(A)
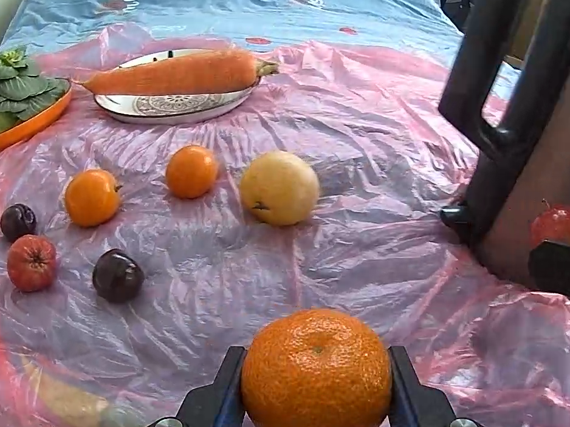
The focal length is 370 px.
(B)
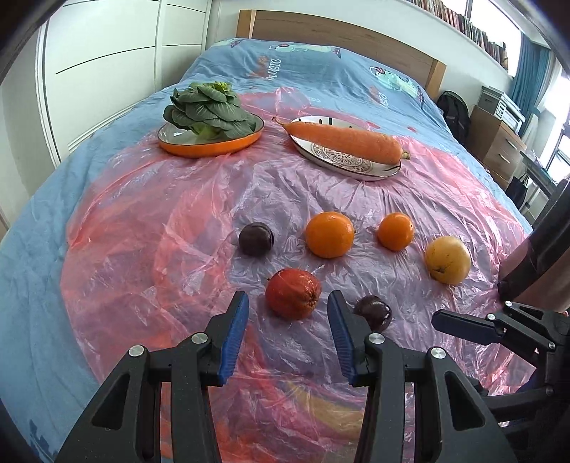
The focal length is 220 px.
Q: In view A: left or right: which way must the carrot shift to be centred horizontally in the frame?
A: Right.
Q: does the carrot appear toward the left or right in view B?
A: Right.
